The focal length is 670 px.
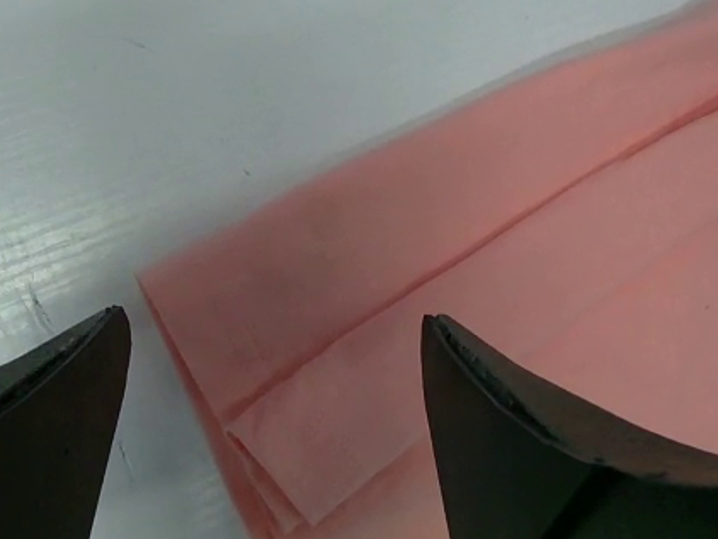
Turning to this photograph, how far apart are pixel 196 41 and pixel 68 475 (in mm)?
159

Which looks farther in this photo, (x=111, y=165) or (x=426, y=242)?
(x=426, y=242)

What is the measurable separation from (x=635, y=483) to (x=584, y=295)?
0.708ft

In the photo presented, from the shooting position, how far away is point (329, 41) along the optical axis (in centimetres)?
23.6

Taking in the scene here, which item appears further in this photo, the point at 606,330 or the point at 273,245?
the point at 606,330

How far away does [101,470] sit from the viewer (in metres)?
0.126

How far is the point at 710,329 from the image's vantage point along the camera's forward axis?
0.286 m

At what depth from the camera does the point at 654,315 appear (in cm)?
27.8

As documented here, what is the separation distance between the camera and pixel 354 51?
0.785 ft

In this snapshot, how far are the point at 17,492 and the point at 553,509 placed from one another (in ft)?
0.230

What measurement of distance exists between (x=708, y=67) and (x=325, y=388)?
209 mm

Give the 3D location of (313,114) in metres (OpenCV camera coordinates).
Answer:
(-0.016, -0.055, 0.234)

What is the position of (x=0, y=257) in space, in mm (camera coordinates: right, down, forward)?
(-113, -4, 201)

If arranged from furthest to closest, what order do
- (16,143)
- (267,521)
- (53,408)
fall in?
(267,521), (16,143), (53,408)

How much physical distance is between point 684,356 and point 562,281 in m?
0.066

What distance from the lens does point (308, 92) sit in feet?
0.767

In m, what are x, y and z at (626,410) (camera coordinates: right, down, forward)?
(0.105, 0.055, 0.274)

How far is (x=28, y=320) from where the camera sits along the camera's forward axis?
0.668 ft

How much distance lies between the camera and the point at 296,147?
0.762 feet

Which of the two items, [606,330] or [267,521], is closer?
[267,521]

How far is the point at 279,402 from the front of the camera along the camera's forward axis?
22.4cm

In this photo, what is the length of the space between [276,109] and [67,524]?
15.8 centimetres

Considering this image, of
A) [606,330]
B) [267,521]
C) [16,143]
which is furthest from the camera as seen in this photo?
[606,330]
